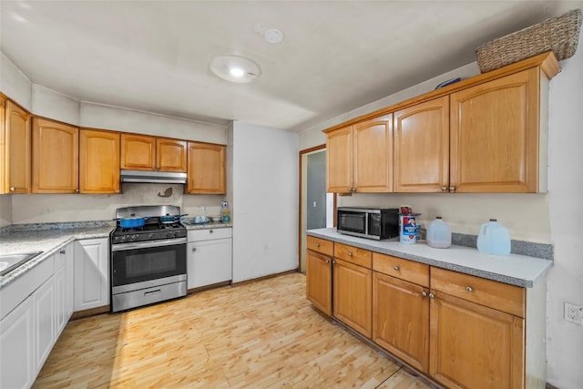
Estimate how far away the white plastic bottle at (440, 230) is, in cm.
192.6
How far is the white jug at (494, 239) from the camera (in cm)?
170.7
